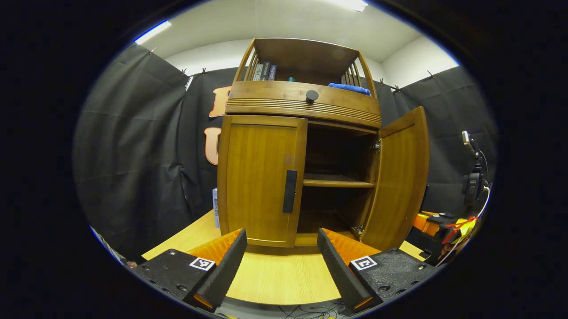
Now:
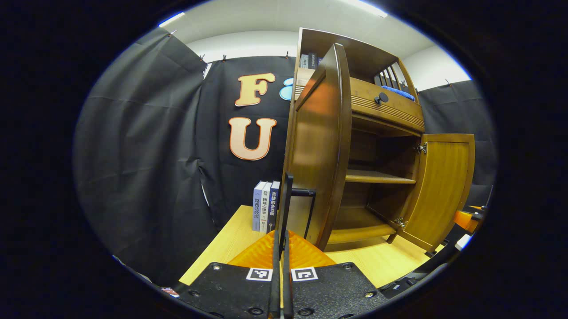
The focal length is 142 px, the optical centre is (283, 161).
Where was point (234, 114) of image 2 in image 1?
[208, 125]
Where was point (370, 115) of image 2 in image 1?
[299, 116]
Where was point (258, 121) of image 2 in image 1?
hidden
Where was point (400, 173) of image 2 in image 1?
[361, 175]
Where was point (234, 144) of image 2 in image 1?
[209, 152]
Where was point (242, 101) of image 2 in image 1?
[215, 112]
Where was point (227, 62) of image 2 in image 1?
[206, 74]
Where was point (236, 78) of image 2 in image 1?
[212, 91]
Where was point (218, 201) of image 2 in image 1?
[199, 204]
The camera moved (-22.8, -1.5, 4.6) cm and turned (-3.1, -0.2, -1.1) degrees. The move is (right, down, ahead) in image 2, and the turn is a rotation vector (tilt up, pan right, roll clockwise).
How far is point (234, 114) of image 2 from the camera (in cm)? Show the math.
Match in image 1: (208, 125)
Lens distortion: too large to triangulate
Depth by eye ~ 93.1 cm
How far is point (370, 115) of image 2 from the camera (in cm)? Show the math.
Match in image 1: (299, 116)
Lens distortion: too large to triangulate
Depth by eye ~ 37.9 cm
